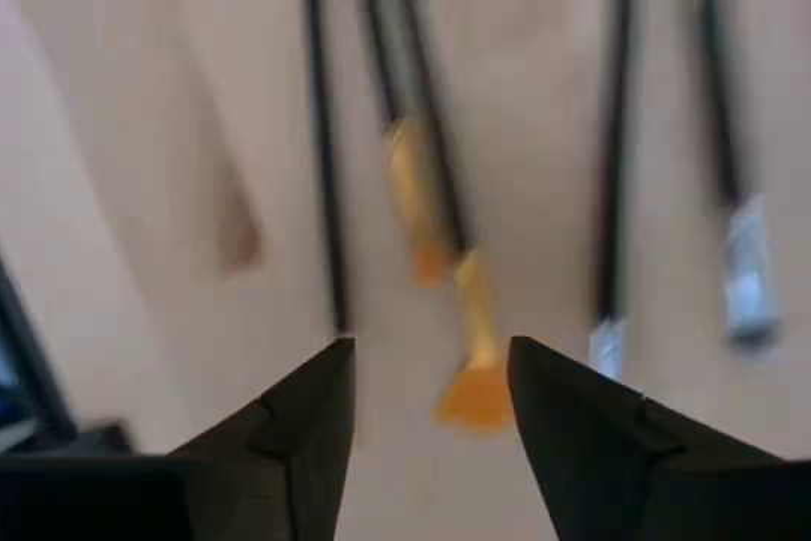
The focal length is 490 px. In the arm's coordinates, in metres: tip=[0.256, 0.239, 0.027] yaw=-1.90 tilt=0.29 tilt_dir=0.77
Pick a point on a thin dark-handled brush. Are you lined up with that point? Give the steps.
Thin dark-handled brush: at (750, 292)
Going straight down, the gripper lands at: (449, 315)
Offset right in the picture ≈ 0.073 m
Offset up in the picture ≈ 0.011 m
Picture right, in the arm's axes = (cos(yaw), sin(yaw)) = (cos(-1.90), sin(-1.90)) = (-0.323, -0.946)
Picture up, in the arm's axes = (-sin(yaw), cos(yaw)) = (0.946, -0.323)
Move = offset right × picture right + offset up × picture up = 0.073 × (-0.323, -0.946) + 0.011 × (0.946, -0.323) = (-0.013, -0.073) m
Goal = tip + move = (0.256, 0.239) + (-0.013, -0.073) = (0.243, 0.166) m
Length of the move = √((-0.013)² + (-0.073)²) = 0.074 m
Lined up (within 0.02 m)? 0.074 ≥ 0.02, so no
